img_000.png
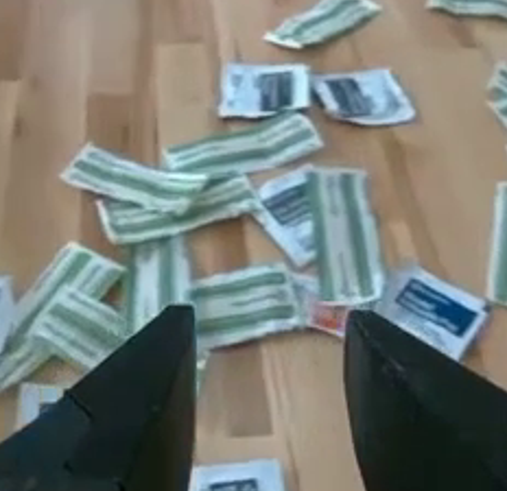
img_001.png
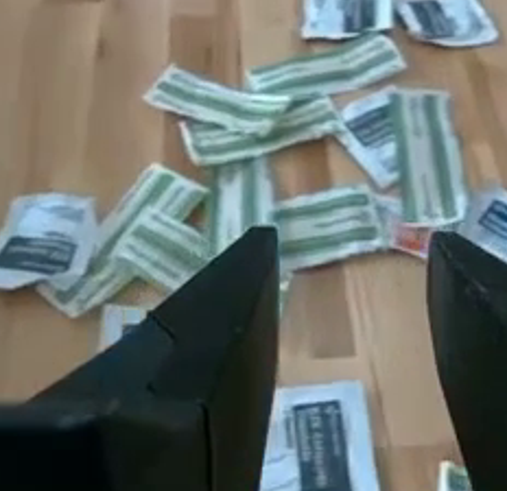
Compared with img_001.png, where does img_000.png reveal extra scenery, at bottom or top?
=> top
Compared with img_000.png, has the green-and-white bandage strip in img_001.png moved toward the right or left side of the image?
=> right
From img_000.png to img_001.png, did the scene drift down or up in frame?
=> up
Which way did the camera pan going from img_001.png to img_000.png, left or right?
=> right
